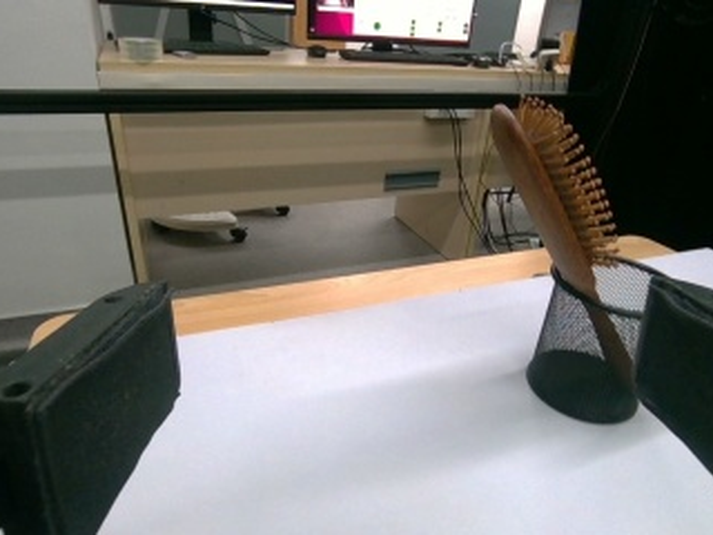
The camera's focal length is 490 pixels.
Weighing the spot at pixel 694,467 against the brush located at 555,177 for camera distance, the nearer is the brush located at 555,177.
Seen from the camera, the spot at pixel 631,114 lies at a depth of 138 cm.
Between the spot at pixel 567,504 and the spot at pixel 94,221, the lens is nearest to the spot at pixel 567,504.
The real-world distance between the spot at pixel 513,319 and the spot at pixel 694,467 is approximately 19 cm.
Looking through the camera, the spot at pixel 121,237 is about 135 cm away.
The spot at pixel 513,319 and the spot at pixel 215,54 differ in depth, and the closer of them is the spot at pixel 513,319.
